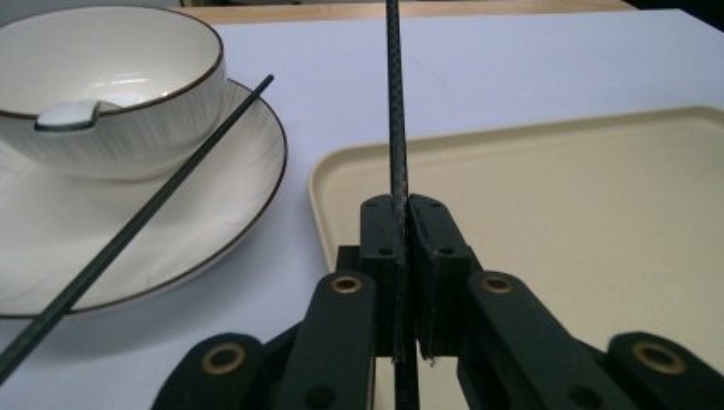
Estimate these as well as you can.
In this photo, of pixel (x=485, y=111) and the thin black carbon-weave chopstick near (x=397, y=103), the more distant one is pixel (x=485, y=111).
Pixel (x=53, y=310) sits 5.4 inches from the camera.
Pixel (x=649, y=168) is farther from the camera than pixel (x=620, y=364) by 8.7 inches.
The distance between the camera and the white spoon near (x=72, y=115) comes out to 5.0 inches.
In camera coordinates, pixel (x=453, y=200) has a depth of 9.3 inches.
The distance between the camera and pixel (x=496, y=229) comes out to 8.8 inches.
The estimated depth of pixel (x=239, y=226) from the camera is 7.6 inches.
